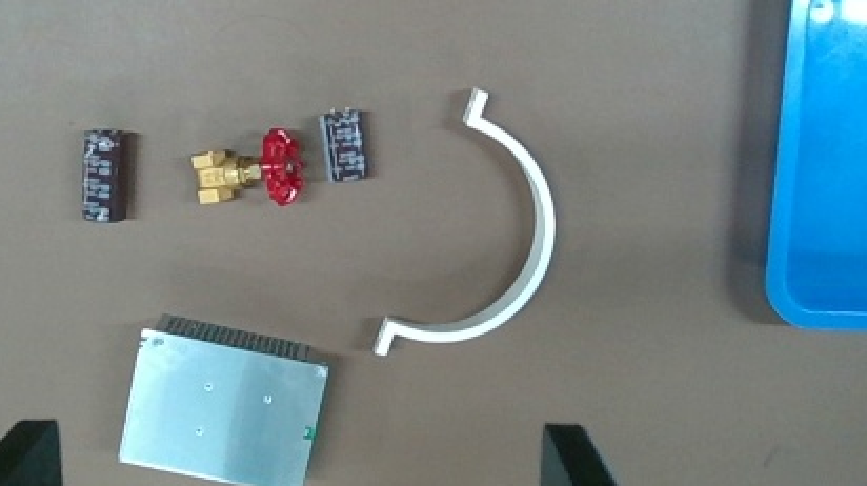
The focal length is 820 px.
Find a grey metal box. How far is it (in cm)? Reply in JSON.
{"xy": [226, 402], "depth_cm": 56.0}
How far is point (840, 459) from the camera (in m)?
0.613
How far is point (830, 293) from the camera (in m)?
0.588
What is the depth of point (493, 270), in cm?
59.1
